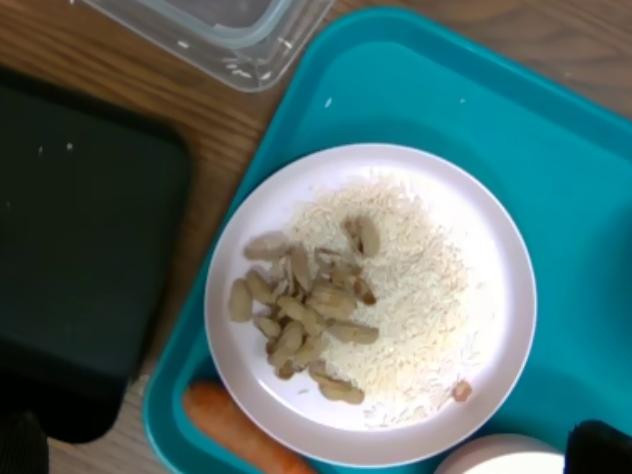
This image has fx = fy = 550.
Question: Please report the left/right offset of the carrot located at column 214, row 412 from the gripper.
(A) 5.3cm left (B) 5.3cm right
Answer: (A)

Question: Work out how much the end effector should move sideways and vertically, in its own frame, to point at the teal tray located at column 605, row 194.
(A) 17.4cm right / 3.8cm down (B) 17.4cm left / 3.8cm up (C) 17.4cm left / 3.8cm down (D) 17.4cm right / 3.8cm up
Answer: (A)

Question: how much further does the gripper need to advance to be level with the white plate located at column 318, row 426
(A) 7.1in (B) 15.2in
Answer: (A)

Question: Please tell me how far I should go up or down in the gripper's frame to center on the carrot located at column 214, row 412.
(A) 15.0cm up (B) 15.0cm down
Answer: (B)

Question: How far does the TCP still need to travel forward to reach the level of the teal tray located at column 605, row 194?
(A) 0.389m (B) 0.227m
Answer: (B)

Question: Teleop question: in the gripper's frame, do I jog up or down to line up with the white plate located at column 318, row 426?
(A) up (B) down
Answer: (B)

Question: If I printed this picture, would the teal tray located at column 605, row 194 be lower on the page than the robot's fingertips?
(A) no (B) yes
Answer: (A)

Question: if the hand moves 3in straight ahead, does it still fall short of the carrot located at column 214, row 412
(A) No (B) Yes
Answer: (B)

